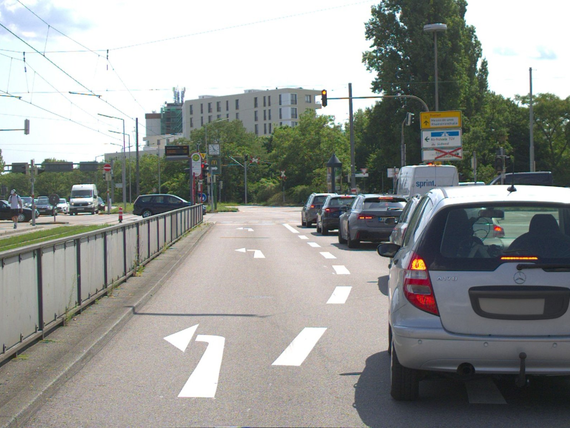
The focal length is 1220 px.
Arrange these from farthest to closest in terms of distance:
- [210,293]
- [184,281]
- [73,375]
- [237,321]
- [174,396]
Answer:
1. [184,281]
2. [210,293]
3. [237,321]
4. [73,375]
5. [174,396]

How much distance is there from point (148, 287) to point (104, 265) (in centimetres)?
303

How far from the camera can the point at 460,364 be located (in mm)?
8142

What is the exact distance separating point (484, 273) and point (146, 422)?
2.45m

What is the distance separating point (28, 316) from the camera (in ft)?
34.6

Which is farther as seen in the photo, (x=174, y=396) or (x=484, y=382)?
(x=174, y=396)

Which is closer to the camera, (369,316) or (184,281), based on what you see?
(369,316)

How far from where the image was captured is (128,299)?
645 inches

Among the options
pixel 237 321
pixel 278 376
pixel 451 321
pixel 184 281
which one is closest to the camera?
pixel 451 321

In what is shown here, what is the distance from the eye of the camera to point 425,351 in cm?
818

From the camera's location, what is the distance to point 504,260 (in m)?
9.26

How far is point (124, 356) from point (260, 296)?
6854 millimetres

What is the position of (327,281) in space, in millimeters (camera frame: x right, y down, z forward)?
(726, 1133, 20771)

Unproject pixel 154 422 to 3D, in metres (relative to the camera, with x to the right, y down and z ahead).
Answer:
(-0.87, 1.38, 8.11)

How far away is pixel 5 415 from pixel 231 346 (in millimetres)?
4391

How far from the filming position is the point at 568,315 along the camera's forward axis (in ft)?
27.0

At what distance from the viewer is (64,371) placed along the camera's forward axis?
9.85m

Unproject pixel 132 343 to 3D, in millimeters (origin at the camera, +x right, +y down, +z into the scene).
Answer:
(-1539, 1297, 12268)

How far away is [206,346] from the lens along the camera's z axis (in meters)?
12.1

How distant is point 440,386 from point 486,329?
622mm

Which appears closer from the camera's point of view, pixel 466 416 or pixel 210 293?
pixel 466 416

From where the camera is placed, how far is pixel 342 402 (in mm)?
8981

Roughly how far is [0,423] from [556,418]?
3.71 metres
